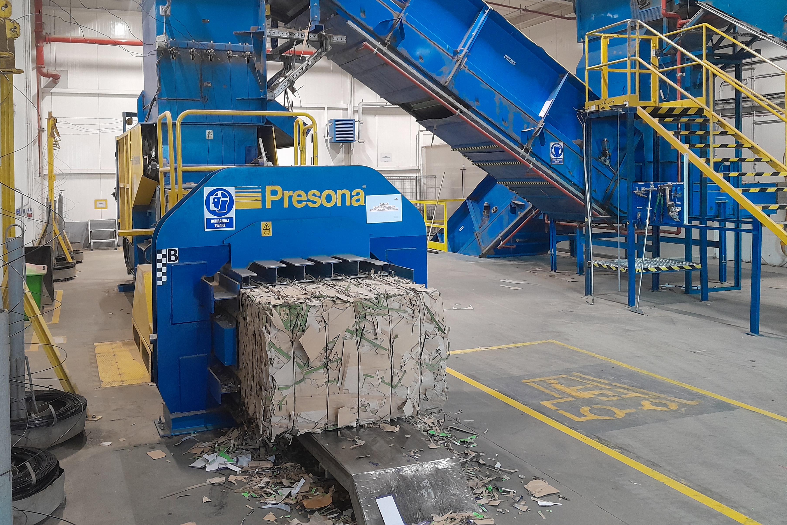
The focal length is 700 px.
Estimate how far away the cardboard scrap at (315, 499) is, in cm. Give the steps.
Edge pixels: (303, 506), (332, 496)
Actual size ≈ 16.6 cm
Apparent size = √((332 − 303)² + (506 − 496)²) = 31 px
Depth = focal length × actual size ÷ apparent size = 700 × 16.6 ÷ 31 = 374.8 cm
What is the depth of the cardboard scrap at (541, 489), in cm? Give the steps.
Edge pixels: (524, 486), (559, 492)
Actual size ≈ 19.6 cm
Apparent size = √((559 − 524)² + (492 − 486)²) = 36 px
Depth = focal length × actual size ÷ apparent size = 700 × 19.6 ÷ 36 = 381.1 cm
